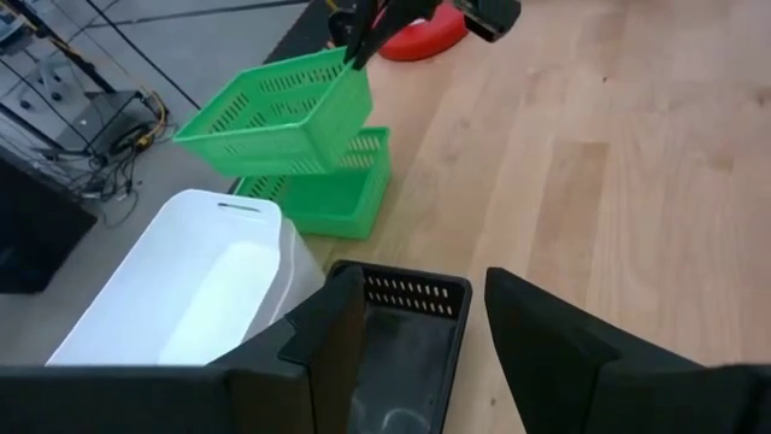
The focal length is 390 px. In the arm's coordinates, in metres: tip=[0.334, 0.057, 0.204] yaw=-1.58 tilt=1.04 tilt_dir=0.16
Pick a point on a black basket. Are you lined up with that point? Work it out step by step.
Black basket: pixel (418, 301)
Spot straight below the gripper: (489, 432)
Error right in the image ≈ -0.042 m
Error up in the image ≈ 0.097 m
Image right, in the arm's axes = (cos(yaw), sin(yaw)) = (cos(-1.58), sin(-1.58)) = (-0.009, -1.000)
Image up, in the arm's axes = (-sin(yaw), cos(yaw)) = (1.000, -0.009)
Move = error right × image right + error up × image up = -0.042 × (-0.009, -1.000) + 0.097 × (1.000, -0.009) = (0.097, 0.041) m
Goal = tip + move = (0.334, 0.057) + (0.097, 0.041) = (0.431, 0.098) m
Length of the move = √(0.097² + 0.041²) = 0.105 m
Lined up (within 0.02 m)? 0.105 ≥ 0.02, so no
